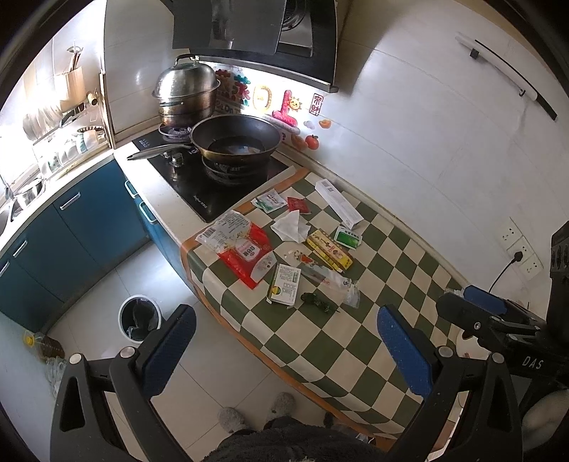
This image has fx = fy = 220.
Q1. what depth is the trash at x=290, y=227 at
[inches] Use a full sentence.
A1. The estimated depth of the trash at x=290, y=227 from the camera is 23.8 inches.

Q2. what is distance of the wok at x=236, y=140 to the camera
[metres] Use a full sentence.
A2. In this image, the depth of the wok at x=236, y=140 is roughly 0.741 metres.

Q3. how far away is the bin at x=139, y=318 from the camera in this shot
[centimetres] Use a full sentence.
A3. The depth of the bin at x=139, y=318 is 87.5 centimetres.

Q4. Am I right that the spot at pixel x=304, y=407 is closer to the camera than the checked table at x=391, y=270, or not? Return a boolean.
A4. false

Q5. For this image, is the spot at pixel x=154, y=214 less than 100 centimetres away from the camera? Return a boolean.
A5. true

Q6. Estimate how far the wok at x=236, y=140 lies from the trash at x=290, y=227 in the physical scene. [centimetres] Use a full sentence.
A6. From the trash at x=290, y=227 to the wok at x=236, y=140 it is 41.1 centimetres.

